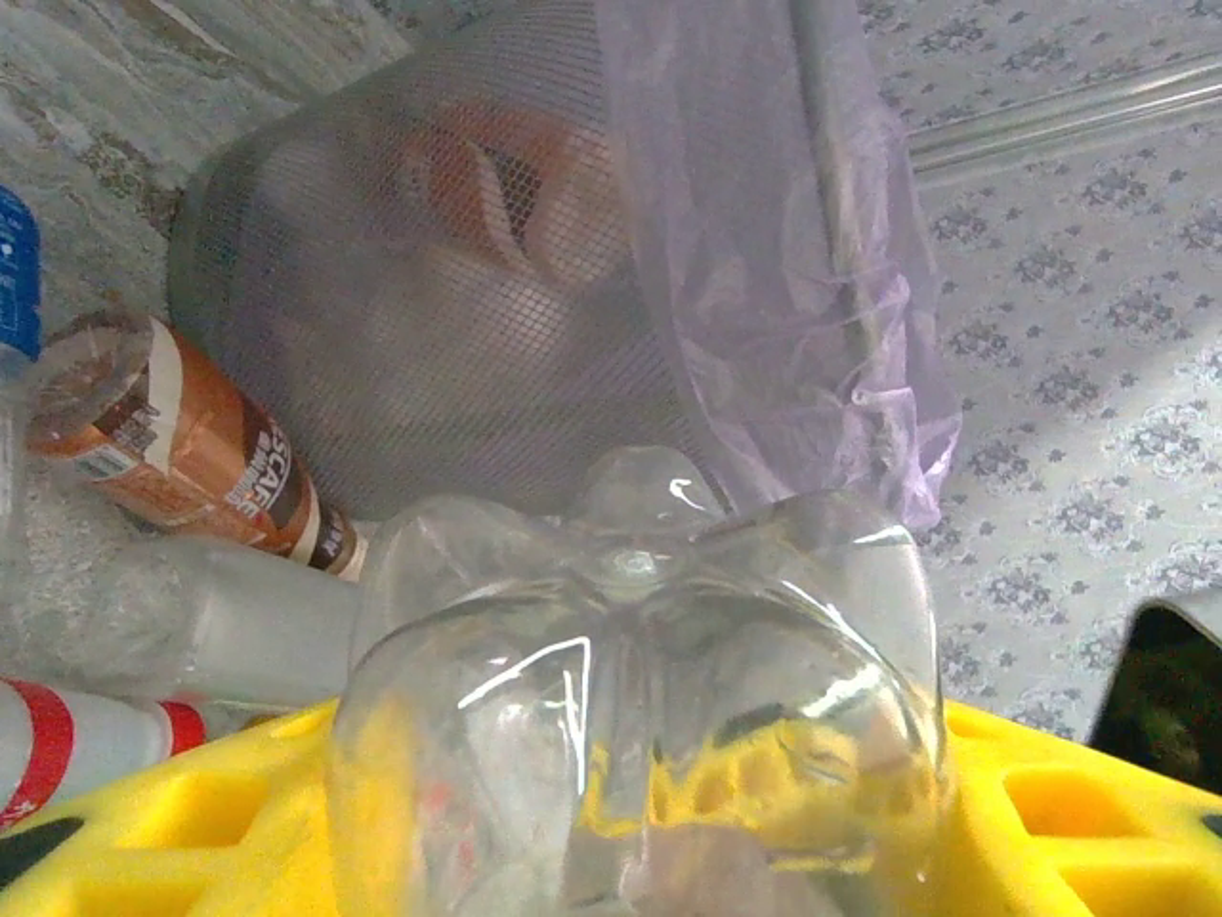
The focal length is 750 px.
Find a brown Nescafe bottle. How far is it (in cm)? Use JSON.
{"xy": [134, 409], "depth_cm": 23.6}
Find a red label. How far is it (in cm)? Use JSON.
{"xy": [52, 730], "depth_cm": 21.9}
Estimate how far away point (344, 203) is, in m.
0.29
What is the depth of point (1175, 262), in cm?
64.3
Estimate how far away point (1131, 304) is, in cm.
65.2
